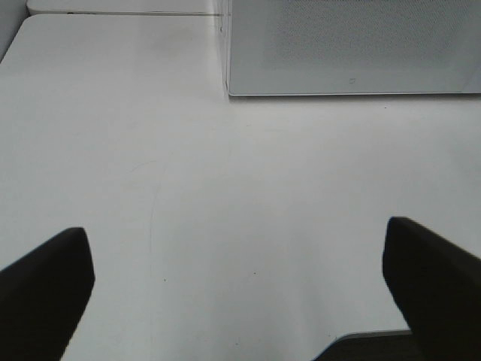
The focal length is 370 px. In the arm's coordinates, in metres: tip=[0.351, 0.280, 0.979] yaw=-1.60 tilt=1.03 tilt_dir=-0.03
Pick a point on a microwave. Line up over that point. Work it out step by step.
Microwave: at (286, 47)
Spot straight below the gripper: below the image
Error right in the image ≈ 0.065 m
Error up in the image ≈ 0.361 m
Image right, in the arm's axes = (cos(yaw), sin(yaw)) = (cos(-1.60), sin(-1.60)) = (-0.029, -1.000)
Image up, in the arm's axes = (-sin(yaw), cos(yaw)) = (1.000, -0.029)
Move = error right × image right + error up × image up = 0.065 × (-0.029, -1.000) + 0.361 × (1.000, -0.029) = (0.359, -0.075) m
New position = tip + move = (0.351, 0.280) + (0.359, -0.075) = (0.710, 0.205) m
Length of the move = √(0.359² + (-0.075)²) = 0.367 m
Lined up to begin with (within 0.02 m)? 0.367 ≥ 0.02, so no
